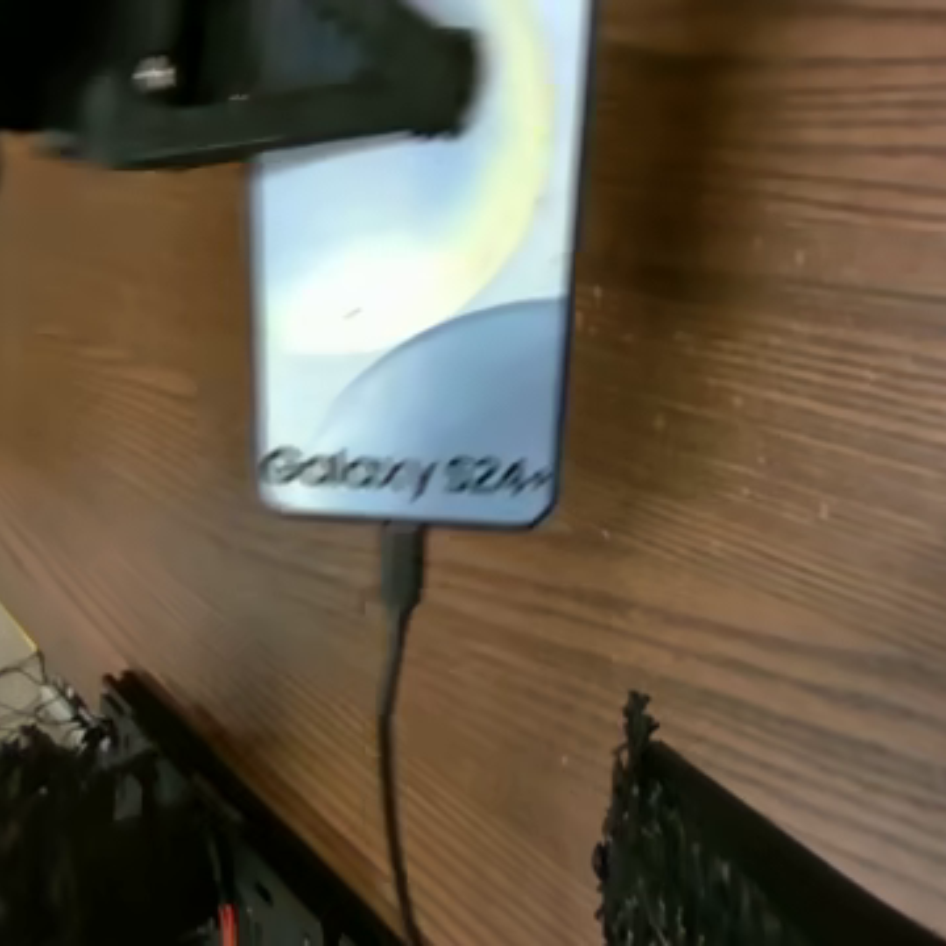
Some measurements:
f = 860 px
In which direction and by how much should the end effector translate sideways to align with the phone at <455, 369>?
Roughly 1.8 cm to the right.

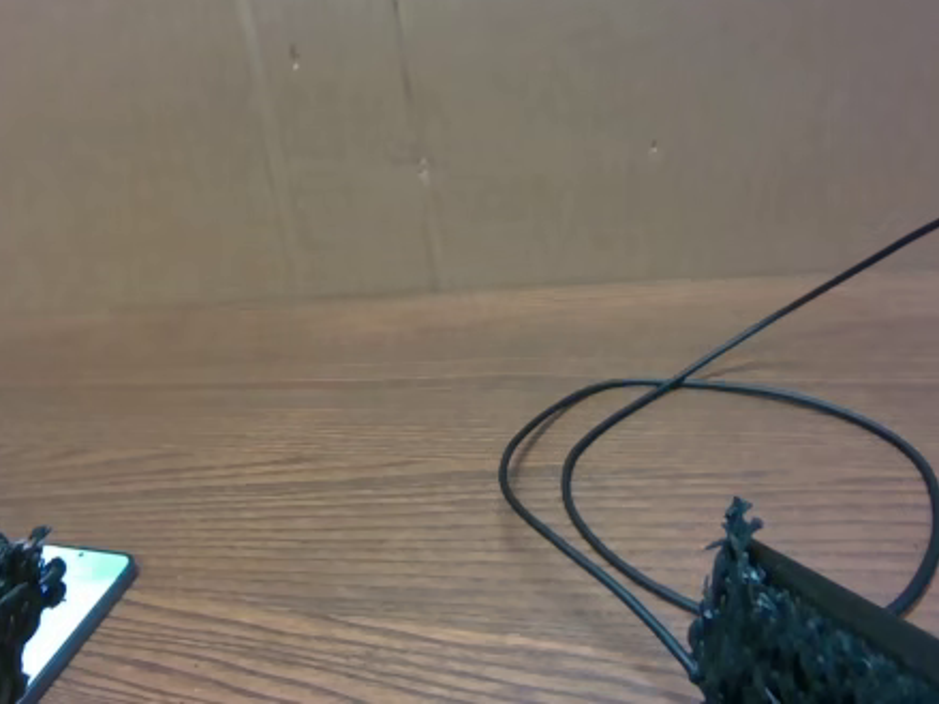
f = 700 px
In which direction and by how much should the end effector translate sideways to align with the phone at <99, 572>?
Roughly 15.2 cm to the left.

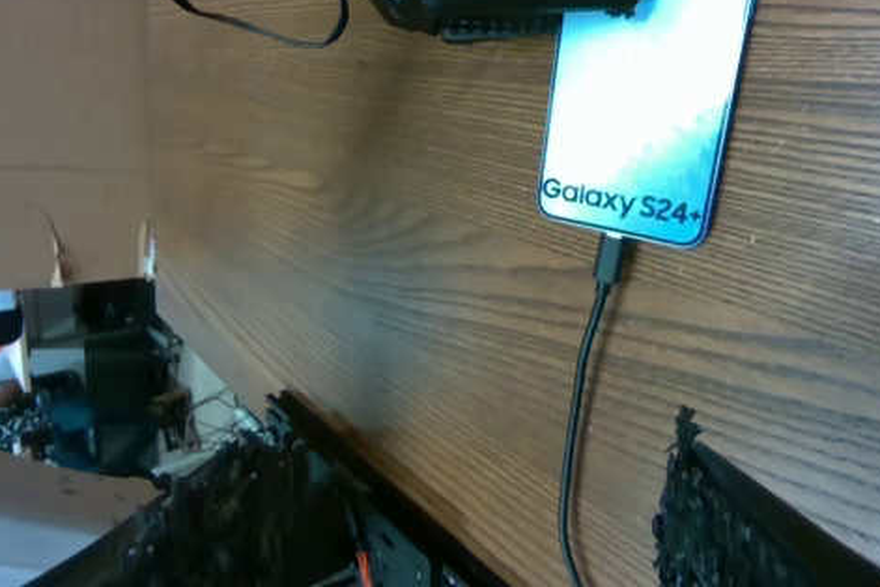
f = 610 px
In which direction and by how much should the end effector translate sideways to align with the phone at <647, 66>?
Roughly 6.7 cm to the right.

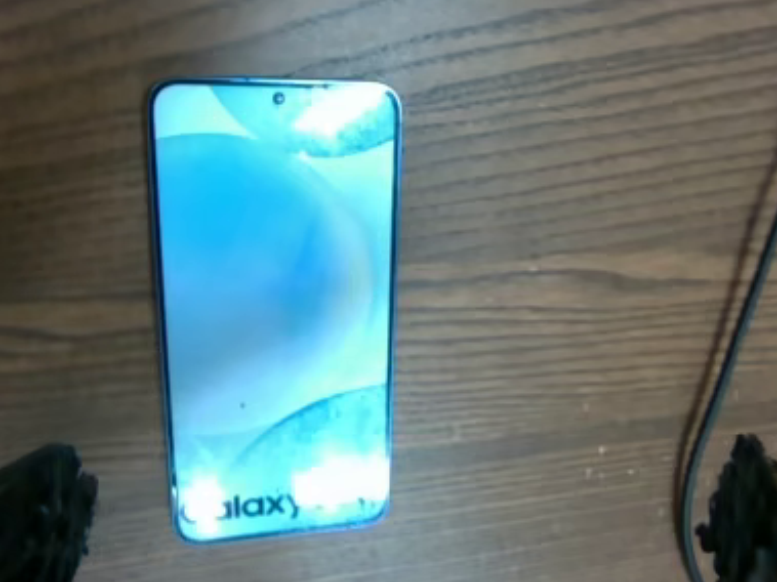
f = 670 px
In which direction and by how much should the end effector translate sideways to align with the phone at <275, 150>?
Roughly 4.0 cm to the left.

